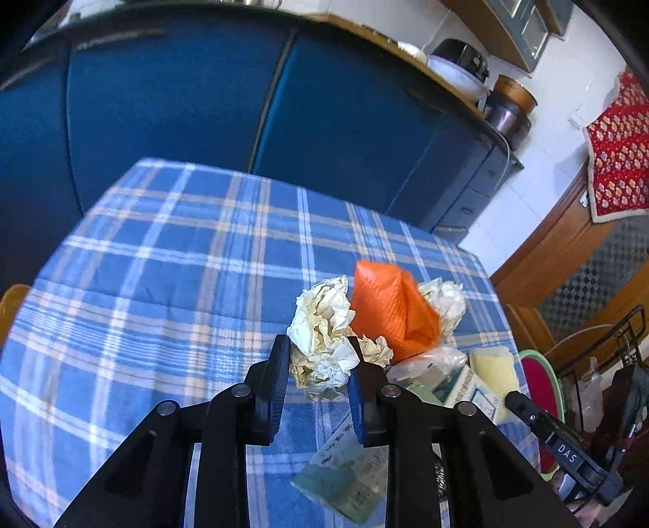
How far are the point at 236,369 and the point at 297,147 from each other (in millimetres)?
455

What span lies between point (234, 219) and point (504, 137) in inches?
45.64

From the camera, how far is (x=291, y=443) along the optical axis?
0.435ft

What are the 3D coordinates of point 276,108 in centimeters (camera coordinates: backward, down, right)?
(-37.5, -30.7, -7.7)

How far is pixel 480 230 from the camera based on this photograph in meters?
1.169

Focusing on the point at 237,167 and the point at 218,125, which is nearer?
the point at 218,125

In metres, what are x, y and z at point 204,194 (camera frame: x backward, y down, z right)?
(-0.247, -0.093, -0.128)

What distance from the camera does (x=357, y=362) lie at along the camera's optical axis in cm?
9.9

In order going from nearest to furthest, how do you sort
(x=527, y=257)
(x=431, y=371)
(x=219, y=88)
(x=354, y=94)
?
(x=431, y=371) → (x=219, y=88) → (x=354, y=94) → (x=527, y=257)

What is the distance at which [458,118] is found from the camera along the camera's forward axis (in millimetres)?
531

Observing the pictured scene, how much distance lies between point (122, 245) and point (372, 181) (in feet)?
2.019

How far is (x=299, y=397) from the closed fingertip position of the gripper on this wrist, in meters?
0.053

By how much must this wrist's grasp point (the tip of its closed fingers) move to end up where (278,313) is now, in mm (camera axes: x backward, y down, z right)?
(-59, -7, -31)

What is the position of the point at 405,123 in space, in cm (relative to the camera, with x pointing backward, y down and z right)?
(-50.4, -37.9, 21.4)

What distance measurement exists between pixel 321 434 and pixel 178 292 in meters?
0.145

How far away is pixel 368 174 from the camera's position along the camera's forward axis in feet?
2.019

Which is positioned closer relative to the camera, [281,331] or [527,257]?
[281,331]

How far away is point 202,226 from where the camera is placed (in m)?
0.218

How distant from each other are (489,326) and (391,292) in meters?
0.228

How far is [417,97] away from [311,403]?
2.073 ft

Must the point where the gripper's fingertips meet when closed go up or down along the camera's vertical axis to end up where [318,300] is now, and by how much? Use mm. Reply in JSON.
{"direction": "up", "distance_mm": 24}

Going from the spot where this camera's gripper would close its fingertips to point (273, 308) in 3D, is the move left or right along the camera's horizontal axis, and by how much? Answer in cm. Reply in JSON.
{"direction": "left", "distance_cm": 3.5}

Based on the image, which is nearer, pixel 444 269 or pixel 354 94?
pixel 444 269

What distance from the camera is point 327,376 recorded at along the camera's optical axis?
0.100m

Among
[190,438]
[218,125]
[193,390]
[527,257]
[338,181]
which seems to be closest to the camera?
[190,438]

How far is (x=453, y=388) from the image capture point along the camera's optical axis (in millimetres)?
146

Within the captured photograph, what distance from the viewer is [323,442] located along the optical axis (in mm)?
138
